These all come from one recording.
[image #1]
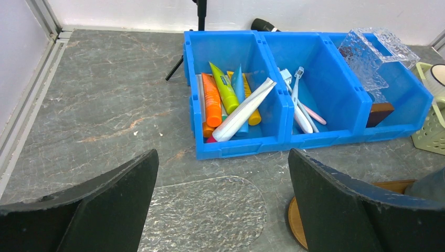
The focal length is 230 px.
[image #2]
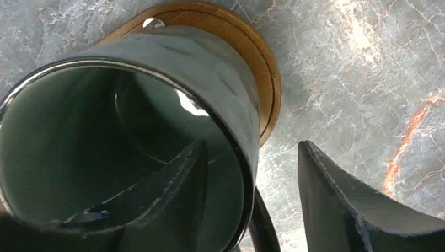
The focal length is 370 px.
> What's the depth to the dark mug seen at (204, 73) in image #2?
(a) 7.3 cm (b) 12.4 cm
(b) 12.4 cm
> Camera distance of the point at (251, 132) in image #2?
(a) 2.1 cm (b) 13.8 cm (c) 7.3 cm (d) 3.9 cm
(b) 13.8 cm
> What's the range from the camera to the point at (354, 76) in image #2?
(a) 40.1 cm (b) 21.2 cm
(b) 21.2 cm
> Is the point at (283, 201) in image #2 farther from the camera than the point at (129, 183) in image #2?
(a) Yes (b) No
(a) Yes
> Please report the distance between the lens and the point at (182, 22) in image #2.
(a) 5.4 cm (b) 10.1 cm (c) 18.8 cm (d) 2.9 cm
(c) 18.8 cm
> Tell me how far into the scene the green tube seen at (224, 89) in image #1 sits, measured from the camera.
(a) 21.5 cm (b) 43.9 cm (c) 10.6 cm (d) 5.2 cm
(b) 43.9 cm
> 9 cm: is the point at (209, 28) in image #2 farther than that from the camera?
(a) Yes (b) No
(a) Yes
